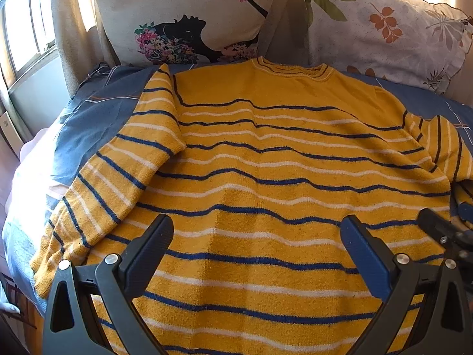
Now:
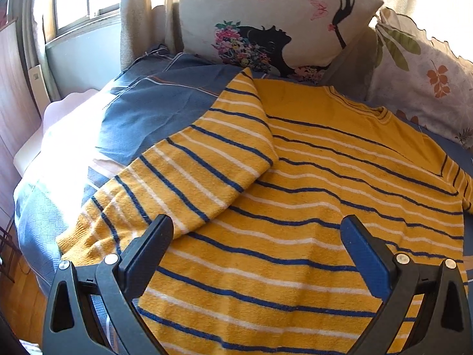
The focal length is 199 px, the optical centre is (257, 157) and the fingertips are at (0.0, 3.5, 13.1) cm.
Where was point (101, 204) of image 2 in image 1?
[54, 224]
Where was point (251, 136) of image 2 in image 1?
[155, 130]
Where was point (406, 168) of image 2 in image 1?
[350, 125]
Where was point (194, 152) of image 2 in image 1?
[112, 159]
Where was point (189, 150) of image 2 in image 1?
[109, 159]
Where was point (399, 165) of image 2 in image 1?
[340, 122]
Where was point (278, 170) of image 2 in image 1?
[190, 158]
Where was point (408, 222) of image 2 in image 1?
[359, 187]
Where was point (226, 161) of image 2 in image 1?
[133, 161]
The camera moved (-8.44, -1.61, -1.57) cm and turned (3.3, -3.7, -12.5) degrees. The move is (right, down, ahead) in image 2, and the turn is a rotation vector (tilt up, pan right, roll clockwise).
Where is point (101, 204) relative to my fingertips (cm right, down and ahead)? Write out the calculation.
Same point in image 1: (54, 224)
Lens distortion: too large to triangulate
Depth by eye ≈ 16.4 cm
Right of the camera ≈ -17.1 cm
Down from the camera ≈ 5.2 cm
From the fingertips = (right, down, depth) − fingertips = (-17.1, 5.2, 16.4) − (0.0, 3.5, 13.1) = (-17.1, 1.7, 3.3) cm
If I closed now, would that point be between the fingertips? no
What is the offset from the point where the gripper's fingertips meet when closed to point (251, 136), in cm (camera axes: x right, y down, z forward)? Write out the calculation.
Same point in image 1: (155, 130)
Lens distortion: too large to triangulate
Depth by eye ≈ 22.1 cm
Right of the camera = (x − centre x) × depth ÷ focal length = (251 − 257) × 22.1 ÷ 199 = -0.7 cm
Down from the camera = (y − centre y) × depth ÷ focal length = (136 − 157) × 22.1 ÷ 199 = -2.3 cm
From the fingertips = (right, down, depth) − fingertips = (-0.7, -2.3, 22.1) − (0.0, 3.5, 13.1) = (-0.7, -5.8, 9.0) cm
If I closed now, would that point be between the fingertips? no
